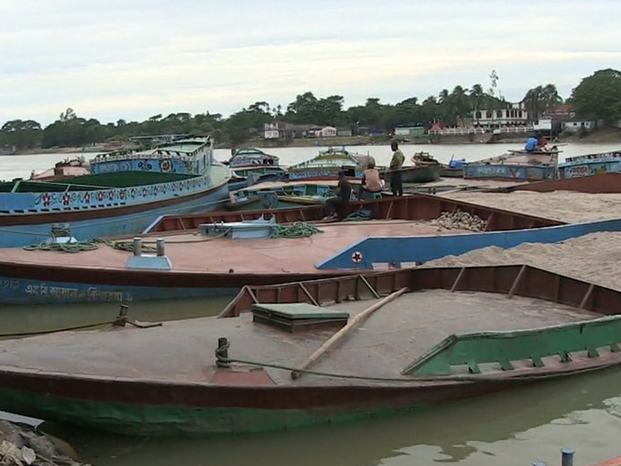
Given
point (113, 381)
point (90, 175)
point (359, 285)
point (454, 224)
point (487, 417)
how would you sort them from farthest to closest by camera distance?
1. point (90, 175)
2. point (454, 224)
3. point (359, 285)
4. point (487, 417)
5. point (113, 381)

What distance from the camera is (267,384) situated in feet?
19.8

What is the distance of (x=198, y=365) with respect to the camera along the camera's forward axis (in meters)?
6.24

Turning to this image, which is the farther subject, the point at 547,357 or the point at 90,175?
the point at 90,175

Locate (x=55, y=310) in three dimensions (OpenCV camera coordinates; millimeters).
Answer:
(-3811, 1163, 10821)

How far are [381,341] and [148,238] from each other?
23.4 feet

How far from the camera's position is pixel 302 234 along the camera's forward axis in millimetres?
13454

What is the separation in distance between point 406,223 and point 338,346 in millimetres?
8267

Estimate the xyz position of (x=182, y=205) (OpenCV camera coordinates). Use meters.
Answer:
(-3.35, -0.71, 19.09)

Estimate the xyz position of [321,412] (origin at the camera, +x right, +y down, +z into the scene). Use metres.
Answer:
(0.09, 1.53, 6.30)

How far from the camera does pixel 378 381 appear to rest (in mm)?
6507

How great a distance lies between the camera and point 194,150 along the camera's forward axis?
23.3 meters

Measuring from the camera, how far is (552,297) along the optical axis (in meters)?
9.40

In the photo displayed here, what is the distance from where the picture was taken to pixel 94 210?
1512 cm

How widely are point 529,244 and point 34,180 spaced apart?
1381 centimetres

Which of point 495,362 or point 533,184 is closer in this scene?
point 495,362

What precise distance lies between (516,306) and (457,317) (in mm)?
1146

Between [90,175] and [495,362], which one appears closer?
[495,362]

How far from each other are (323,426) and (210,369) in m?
1.11

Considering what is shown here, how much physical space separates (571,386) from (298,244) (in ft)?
20.5

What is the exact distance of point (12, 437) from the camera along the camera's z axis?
5.51 meters

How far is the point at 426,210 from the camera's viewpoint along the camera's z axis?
15776mm

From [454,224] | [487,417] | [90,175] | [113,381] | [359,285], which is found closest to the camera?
[113,381]
